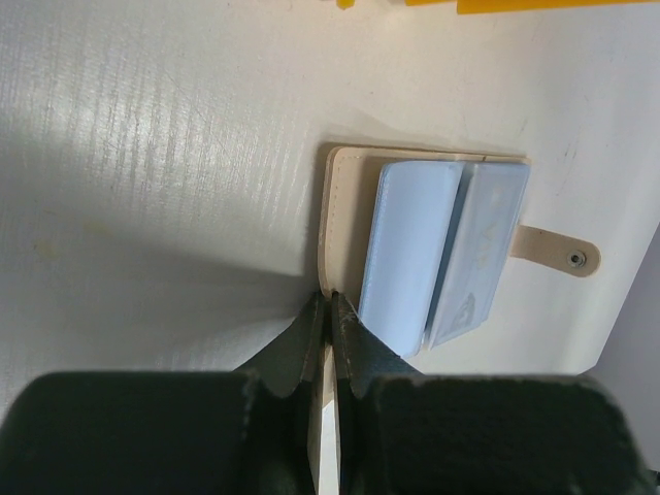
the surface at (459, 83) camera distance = 162 mm.
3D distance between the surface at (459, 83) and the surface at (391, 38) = 45 mm.
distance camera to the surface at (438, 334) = 216 mm.
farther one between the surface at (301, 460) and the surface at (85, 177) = The surface at (85, 177).
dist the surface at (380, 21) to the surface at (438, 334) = 153 mm.
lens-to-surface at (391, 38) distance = 130 mm.
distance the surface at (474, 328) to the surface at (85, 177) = 243 mm.
